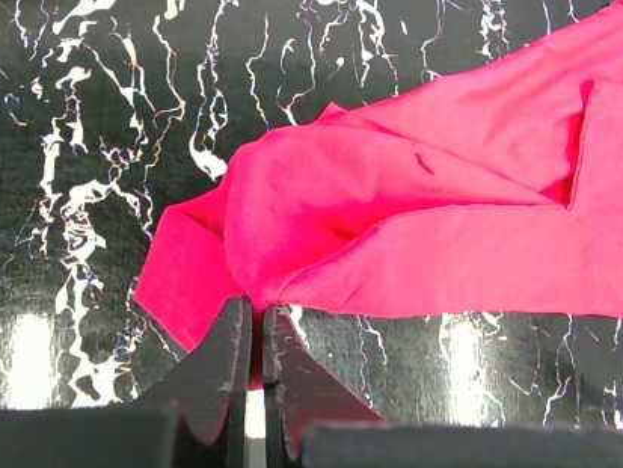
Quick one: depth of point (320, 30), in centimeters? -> 42.2 centimetres.
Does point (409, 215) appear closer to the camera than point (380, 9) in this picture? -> Yes.
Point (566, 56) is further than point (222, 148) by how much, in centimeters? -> 7.0 centimetres.
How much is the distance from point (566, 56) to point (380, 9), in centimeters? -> 14.6 centimetres.
